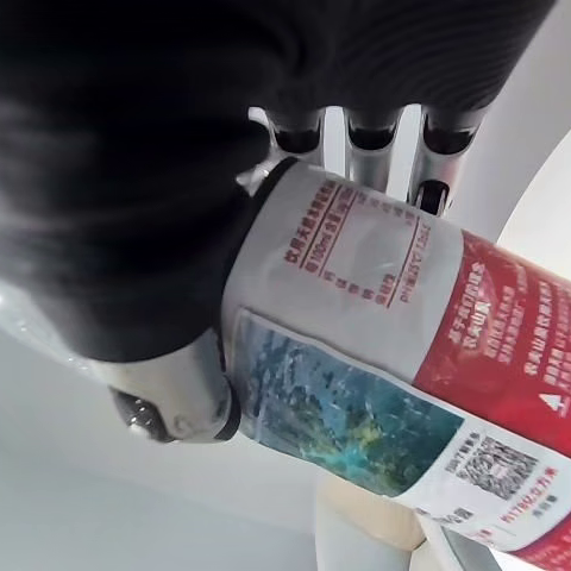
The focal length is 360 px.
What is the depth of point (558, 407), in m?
0.076
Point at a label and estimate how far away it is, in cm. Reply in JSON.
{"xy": [455, 356], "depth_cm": 7.7}
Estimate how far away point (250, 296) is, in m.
0.076
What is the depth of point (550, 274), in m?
0.095
